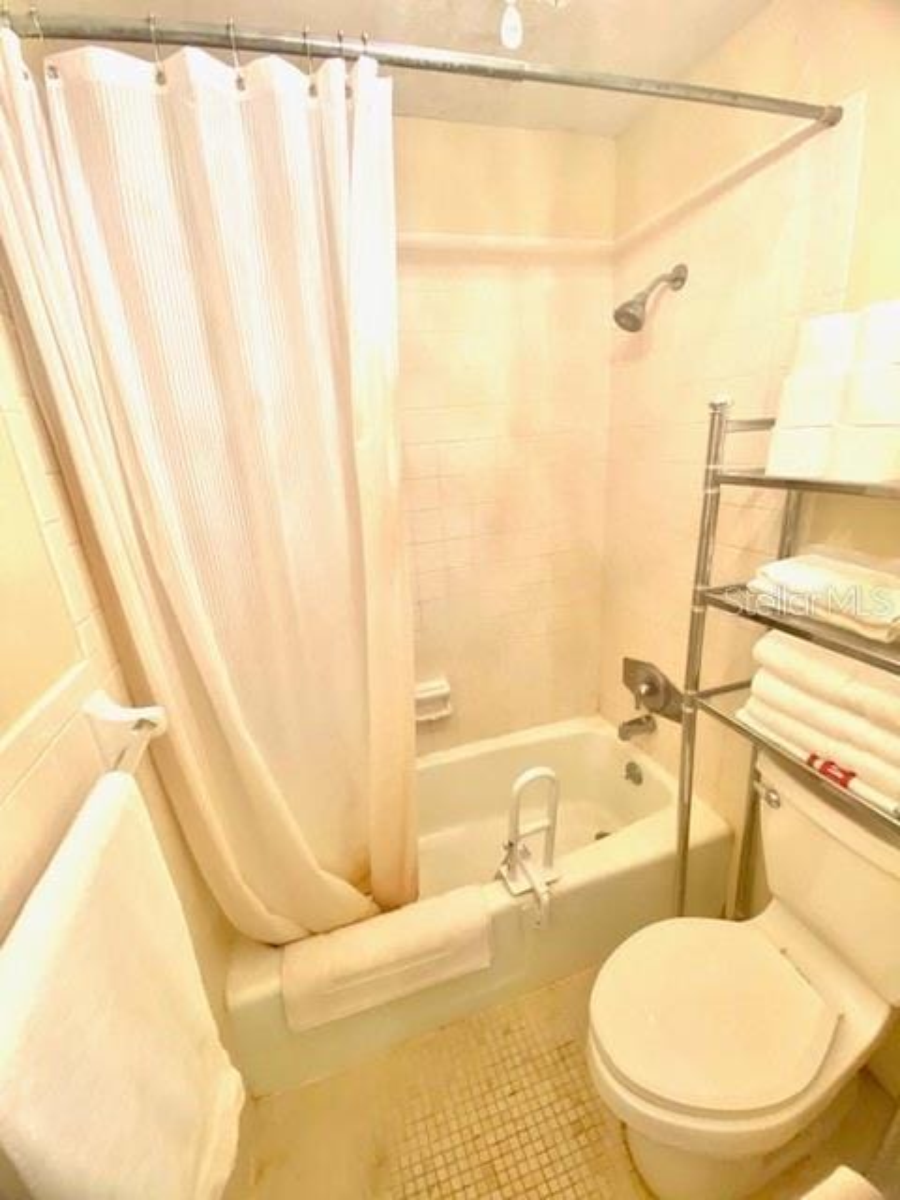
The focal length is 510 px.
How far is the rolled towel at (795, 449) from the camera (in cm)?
86.6
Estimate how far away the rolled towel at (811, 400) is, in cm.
84.3
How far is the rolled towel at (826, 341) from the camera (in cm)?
82.2
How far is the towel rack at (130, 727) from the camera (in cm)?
74.9
